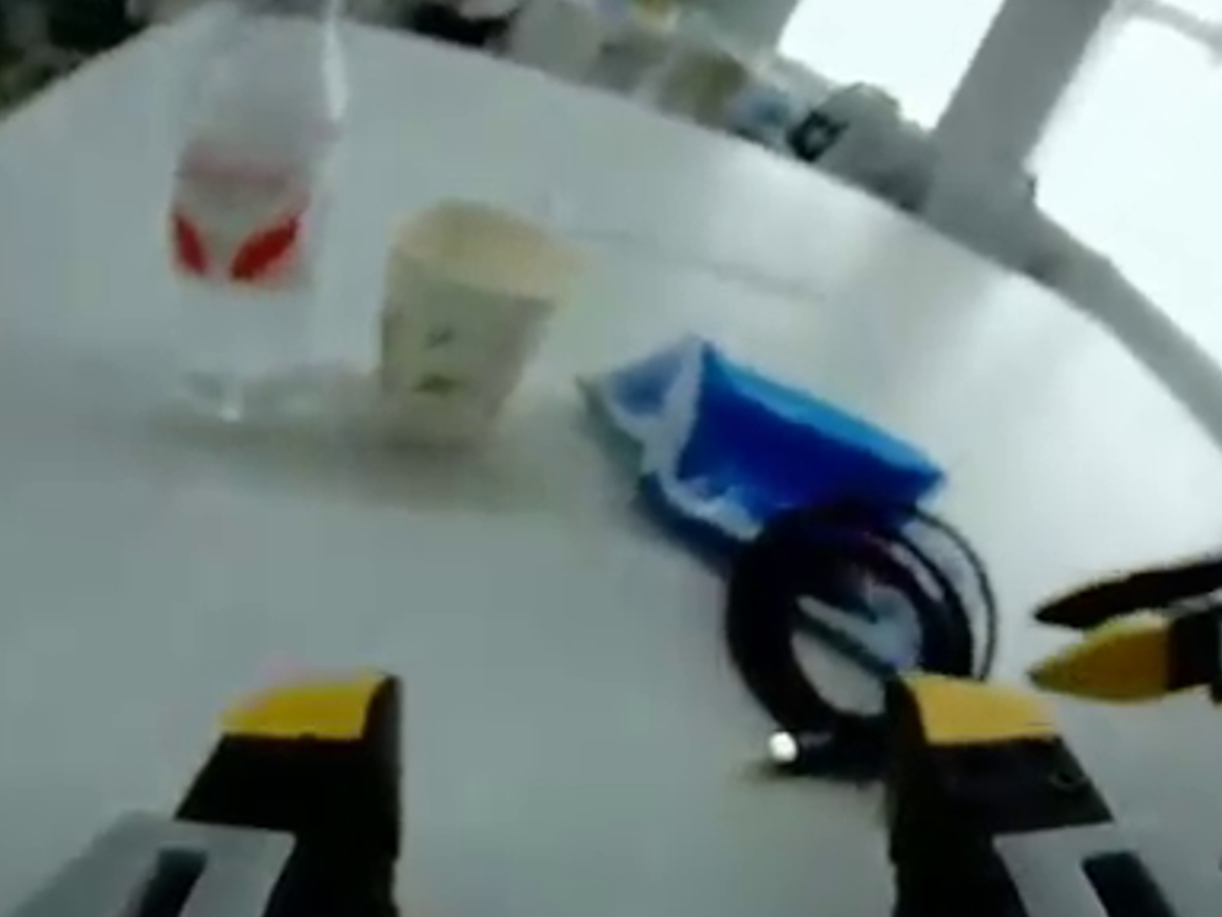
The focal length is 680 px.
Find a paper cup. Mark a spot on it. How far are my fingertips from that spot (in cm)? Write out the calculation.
Where the fingertips would meet: pixel (624, 666), depth ≈ 12.4 cm
Paper cup: pixel (466, 316), depth ≈ 21.3 cm
Ahead = object depth - fingertip depth = 21.3 - 12.4 = 8.9 cm
Right of the fingertips ≈ -5.3 cm
Down from the fingertips ≈ -7.9 cm
Total distance = sqrt(ahead^2 + right^2 + down^2) = sqrt(8.9^2 + (-5.3)^2 + (-7.9)^2) = 13.0 cm
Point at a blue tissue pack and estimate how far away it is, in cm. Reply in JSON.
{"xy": [755, 437], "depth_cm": 28.6}
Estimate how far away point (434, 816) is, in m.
0.15
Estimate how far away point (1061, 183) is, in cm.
233.1
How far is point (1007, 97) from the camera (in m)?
2.53
